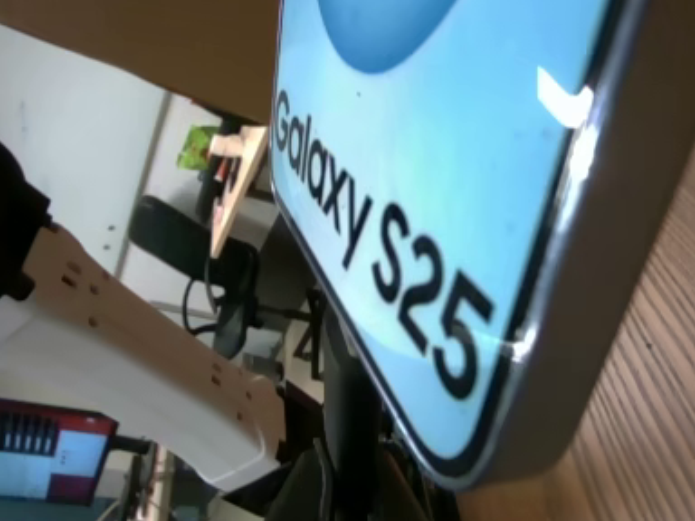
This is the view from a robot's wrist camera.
Input: Range to the surface at (x=185, y=183)? (in meters) Answer in a sentence.
Output: It's 2.65 m away.
Input: Is the surface at (x=194, y=310) or is the surface at (x=207, y=145) the farther one from the camera? Tell me briefly.
Output: Looks like the surface at (x=194, y=310).
Input: Let me know whether the surface at (x=317, y=196) is farther from the camera than 0.1 m.
Output: nope
Input: Estimate the distance between the camera and the surface at (x=142, y=243). (in meters) Answer in a sentence.
Output: It's 2.65 m away.
